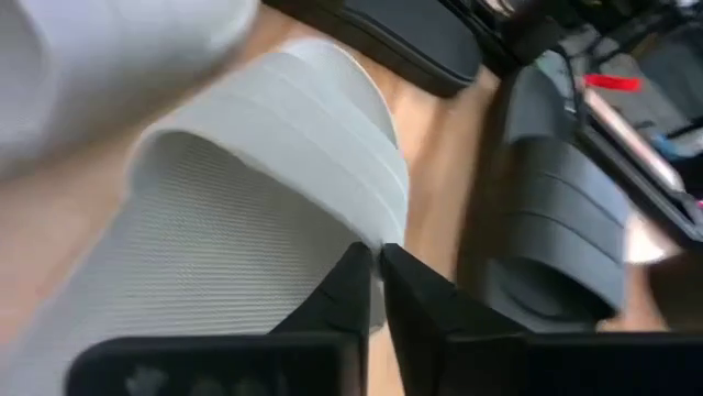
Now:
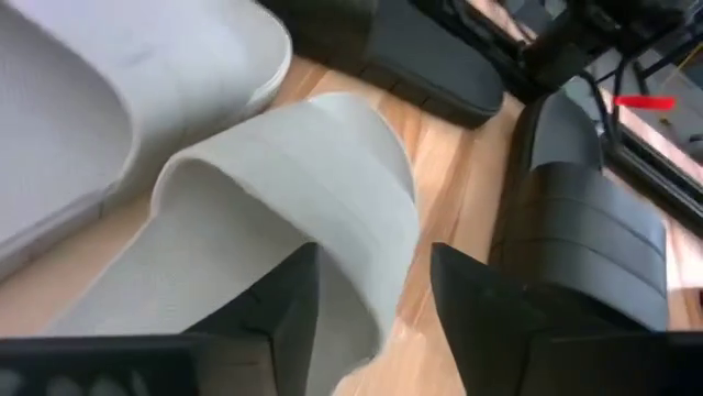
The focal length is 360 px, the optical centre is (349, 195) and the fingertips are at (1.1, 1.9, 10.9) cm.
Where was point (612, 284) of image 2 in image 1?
[576, 257]
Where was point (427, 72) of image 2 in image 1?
[406, 33]
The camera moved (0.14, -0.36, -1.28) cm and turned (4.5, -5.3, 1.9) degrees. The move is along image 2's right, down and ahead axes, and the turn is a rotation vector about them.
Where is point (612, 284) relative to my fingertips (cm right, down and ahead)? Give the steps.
In image 1: (576, 257)
Lens distortion: small
With the camera's turn undone = (576, 257) rotated by (-4.5, 5.3, -1.9) degrees = (633, 283)
Disparity in x = 633 - 612 = 21 px
Pixels from centre = 633 - 349 = 284 px
Depth = (focal length · move right - pixels from centre · move ahead) / disparity = (360 · 0.14 - 284 · (-1.28)) / 21 = (50.4 - (-363.52)) / 21 = 413.92 / 21 = 19.7 cm
Right of the camera ≈ 14.6 cm
Down from the camera ≈ 4.9 cm
From the fingertips = (right, down, depth) - fingertips = (14.6, 4.9, 19.7) - (1.1, 1.9, 10.9) = (13.5, 3.0, 8.8) cm
Between the fingers? no
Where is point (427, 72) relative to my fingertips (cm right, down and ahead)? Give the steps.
In image 1: (406, 33)
Lens distortion: small
With the camera's turn undone = (406, 33) rotated by (-4.5, 5.3, -1.9) degrees = (433, 61)
Disparity in y = 61 - 72 = -11 px
Pixels from centre = 61 - 195 = -134 px
Depth = (focal length · move down - pixels from centre · move ahead) / disparity = (360 · (-0.36) - (-134) · (-1.28)) / (-11) = (-129.6 - 171.52) / (-11) = -301.12 / (-11) = 27.4 cm
Right of the camera ≈ 6.1 cm
Down from the camera ≈ -9.5 cm
From the fingertips = (right, down, depth) - fingertips = (6.1, -9.5, 27.4) - (1.1, 1.9, 10.9) = (5.0, -11.4, 16.5) cm
Between the fingers? no
